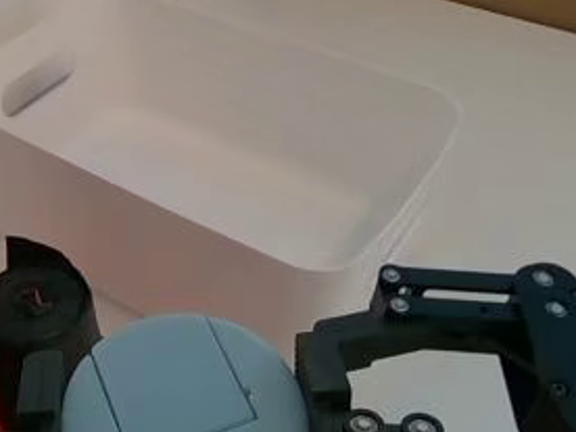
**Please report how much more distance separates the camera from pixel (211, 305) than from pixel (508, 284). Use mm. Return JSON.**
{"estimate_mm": 229}

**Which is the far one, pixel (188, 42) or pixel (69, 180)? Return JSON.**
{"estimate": "pixel (188, 42)"}

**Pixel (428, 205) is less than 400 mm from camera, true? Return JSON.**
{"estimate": false}

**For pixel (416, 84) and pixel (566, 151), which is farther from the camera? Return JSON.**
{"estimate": "pixel (566, 151)"}

